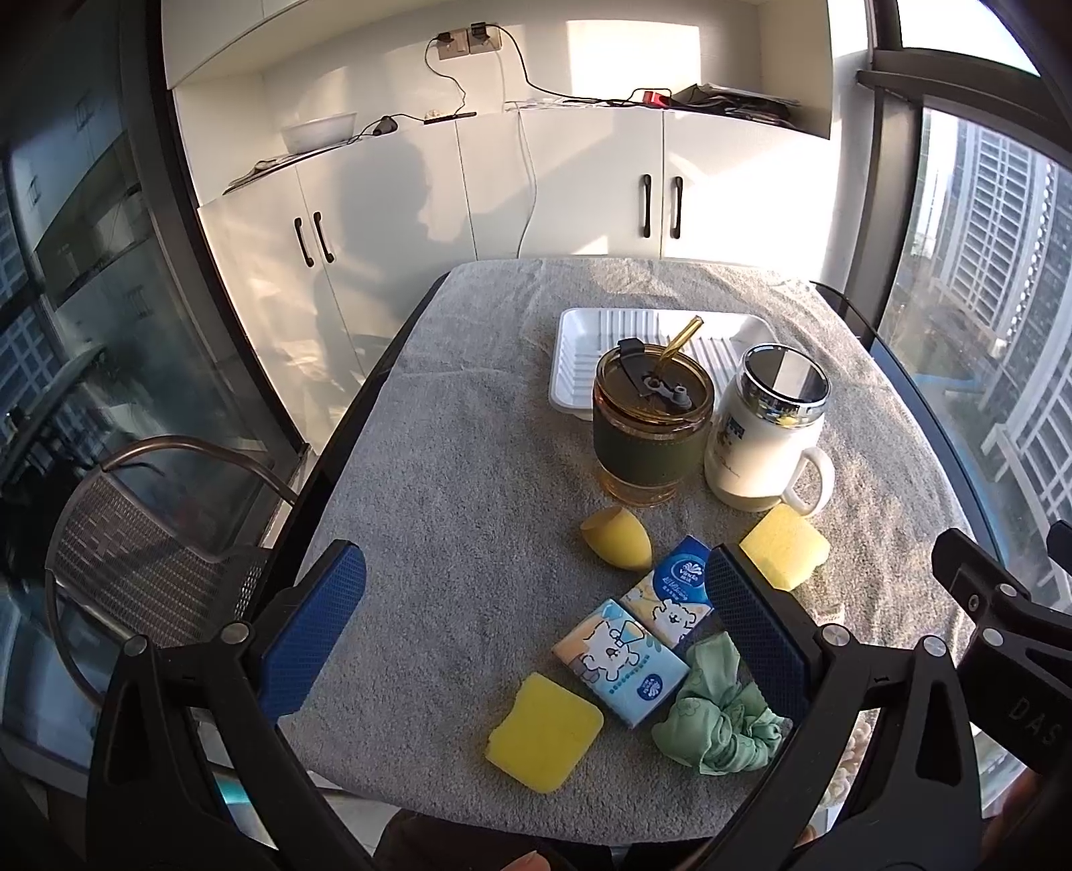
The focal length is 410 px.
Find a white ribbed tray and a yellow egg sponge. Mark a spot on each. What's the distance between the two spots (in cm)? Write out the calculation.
White ribbed tray: pixel (577, 362), depth ≈ 47.7 cm
Yellow egg sponge: pixel (618, 541), depth ≈ 27.9 cm
Offset in the image plane ≈ 15.6 cm
Depth offset = 47.7 - 27.9 = 19.8 cm
Straight-line distance = sqrt(offset in the image plane^2 + depth offset^2) = sqrt(15.6^2 + 19.8^2) = 25.2 cm
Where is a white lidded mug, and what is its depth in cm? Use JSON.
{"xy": [772, 434], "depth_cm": 25.7}
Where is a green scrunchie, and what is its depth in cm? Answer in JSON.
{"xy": [721, 721], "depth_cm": 17.4}
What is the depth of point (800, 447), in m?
0.255
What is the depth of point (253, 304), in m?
0.936
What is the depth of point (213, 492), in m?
1.076
